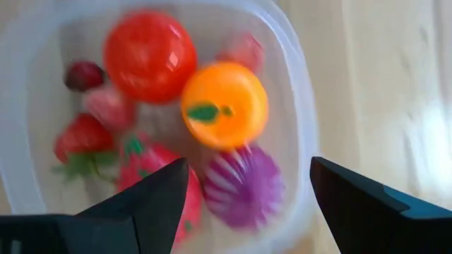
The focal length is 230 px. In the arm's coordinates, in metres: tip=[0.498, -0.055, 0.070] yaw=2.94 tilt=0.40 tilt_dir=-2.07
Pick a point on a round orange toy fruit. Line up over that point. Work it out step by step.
Round orange toy fruit: pixel (224, 101)
Going straight down, the gripper lands at: (240, 159)
Offset right in the picture ≈ -0.012 m
Offset up in the picture ≈ 0.033 m
Picture right, in the arm's axes = (cos(yaw), sin(yaw)) = (cos(2.94), sin(2.94)) = (-0.980, 0.200)
Picture up, in the arm's axes = (-sin(yaw), cos(yaw)) = (-0.200, -0.980)
Move = offset right · picture right + offset up · picture up = -0.012 · (-0.980, 0.200) + 0.033 · (-0.200, -0.980) = (0.005, -0.035) m
Target = tip + move = (0.498, -0.055) + (0.005, -0.035) = (0.503, -0.090) m
Length of the move = √(0.005² + (-0.035)²) = 0.035 m
Lined up already (within 0.02 m)? 0.035 ≥ 0.02, so no
